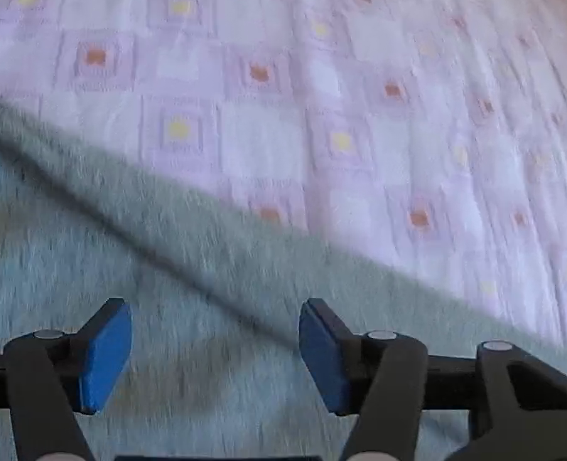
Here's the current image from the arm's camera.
Straight-line distance, the spot at pixel [200, 94] to the spot at pixel [246, 343] in centimetres?
=> 12.0 cm
What depth does the camera see the spot at pixel [246, 343] at in centimetres?
=> 19.0 cm
depth from camera for the spot at pixel [143, 311]
Give it in centimetres.
=> 18.2 cm
So is the spot at pixel [2, 368] further from the camera than 4 cm, would you say? Yes or no?
=> yes
I need to know if the spot at pixel [493, 246] is closer than 47 cm to the camera. Yes or no?
=> yes
How far back from the spot at pixel [92, 428] is the spot at pixel [200, 94] along the optical axis in centimetres?
=> 8.9 cm
